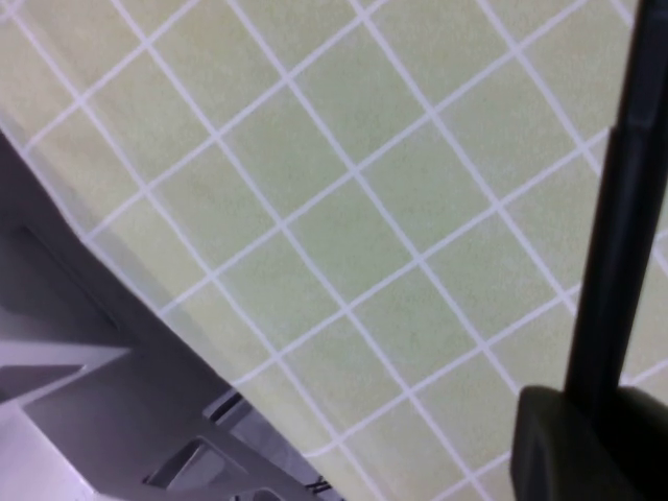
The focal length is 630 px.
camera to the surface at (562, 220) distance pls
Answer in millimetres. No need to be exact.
253
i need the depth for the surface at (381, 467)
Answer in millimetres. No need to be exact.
280
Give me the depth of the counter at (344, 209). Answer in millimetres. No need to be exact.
256
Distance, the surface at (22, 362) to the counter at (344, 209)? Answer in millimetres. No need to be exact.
190
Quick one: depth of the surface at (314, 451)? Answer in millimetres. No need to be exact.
281
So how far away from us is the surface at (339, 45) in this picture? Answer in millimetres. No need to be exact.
242
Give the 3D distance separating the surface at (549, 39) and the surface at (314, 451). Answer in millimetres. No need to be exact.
195
